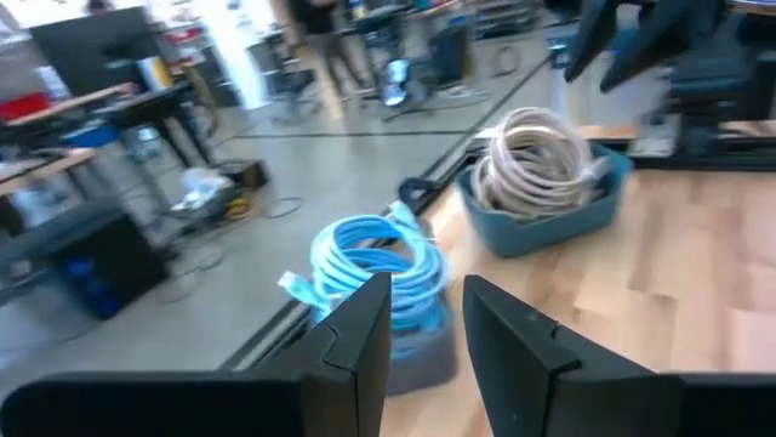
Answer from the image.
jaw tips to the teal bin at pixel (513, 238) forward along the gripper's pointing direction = 0.36 m
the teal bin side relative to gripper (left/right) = Right
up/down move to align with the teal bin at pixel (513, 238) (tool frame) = 0.13 m down
